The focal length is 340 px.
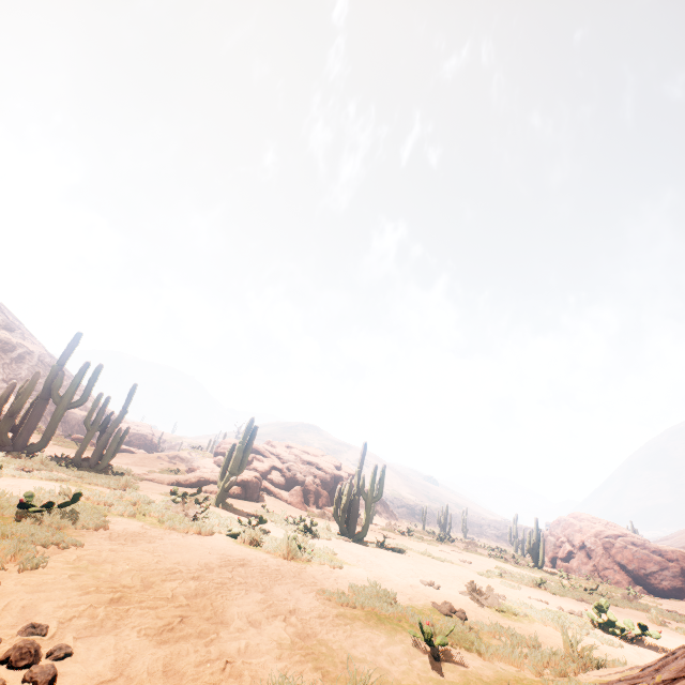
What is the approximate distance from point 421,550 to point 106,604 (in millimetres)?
15898

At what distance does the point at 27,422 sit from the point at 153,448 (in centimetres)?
3100

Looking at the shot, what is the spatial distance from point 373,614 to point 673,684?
3308mm

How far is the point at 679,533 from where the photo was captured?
6044cm

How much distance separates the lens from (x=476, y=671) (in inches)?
144

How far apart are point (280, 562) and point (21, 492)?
5.57 meters

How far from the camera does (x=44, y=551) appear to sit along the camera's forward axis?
3.88m

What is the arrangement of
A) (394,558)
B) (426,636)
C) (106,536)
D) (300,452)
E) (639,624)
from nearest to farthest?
(426,636)
(106,536)
(639,624)
(394,558)
(300,452)

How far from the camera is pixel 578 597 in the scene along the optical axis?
12.3 meters

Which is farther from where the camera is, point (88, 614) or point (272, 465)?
point (272, 465)

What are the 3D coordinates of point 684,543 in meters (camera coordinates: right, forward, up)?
(52.92, 53.00, -31.05)

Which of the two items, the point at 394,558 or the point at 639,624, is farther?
the point at 394,558

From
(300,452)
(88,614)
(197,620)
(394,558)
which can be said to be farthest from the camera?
(300,452)

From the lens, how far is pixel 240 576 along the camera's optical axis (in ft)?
16.9

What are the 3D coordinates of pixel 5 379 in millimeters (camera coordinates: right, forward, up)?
(-35412, 36031, -3885)

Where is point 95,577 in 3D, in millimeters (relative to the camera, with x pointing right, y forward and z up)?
(-2711, 3764, -2582)

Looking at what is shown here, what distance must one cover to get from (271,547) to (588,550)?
3079 centimetres

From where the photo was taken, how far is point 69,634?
102 inches

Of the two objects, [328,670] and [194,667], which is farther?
[328,670]

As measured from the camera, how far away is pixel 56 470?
36.8 ft

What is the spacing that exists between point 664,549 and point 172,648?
3463 centimetres

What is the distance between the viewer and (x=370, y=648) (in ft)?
12.0

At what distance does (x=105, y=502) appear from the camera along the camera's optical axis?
8.02 meters
